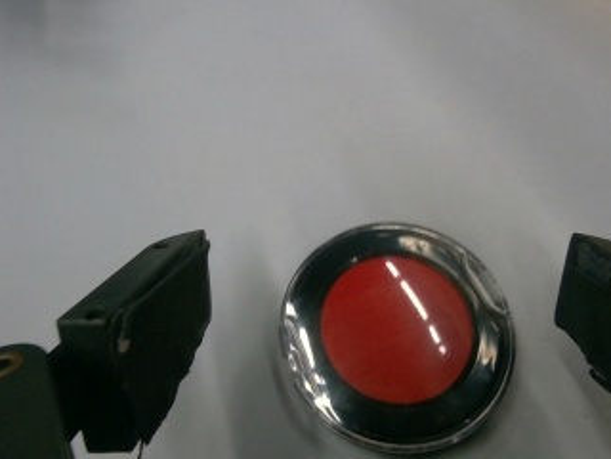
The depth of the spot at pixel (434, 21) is 0.195 meters.
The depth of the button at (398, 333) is 0.106 meters.
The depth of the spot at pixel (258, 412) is 0.106 meters.
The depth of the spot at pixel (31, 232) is 0.142 meters.
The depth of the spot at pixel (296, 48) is 0.189 meters.
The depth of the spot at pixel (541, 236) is 0.127 meters.
